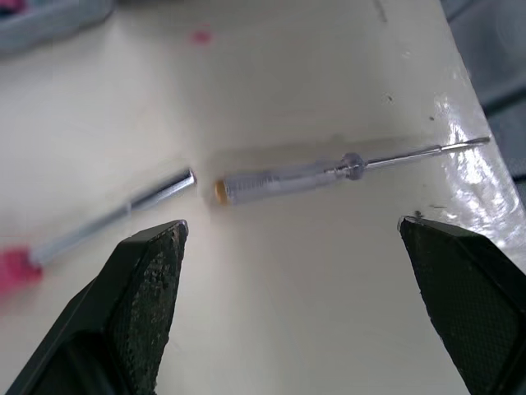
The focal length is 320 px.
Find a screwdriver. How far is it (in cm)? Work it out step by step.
Position in the image: (240, 188)
Opposite edges: (215, 193), (490, 138)
Size in pixels = sqrt((490 - 215)^2 + (193 - 138)^2) = 280 px
Real size: about 13.7 cm
Depth = focal length * real size / size in pixels = 320 * 13.7 / 280 = 15.7 cm
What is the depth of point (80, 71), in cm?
15.1
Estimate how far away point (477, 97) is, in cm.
16.5
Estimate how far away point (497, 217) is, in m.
0.154
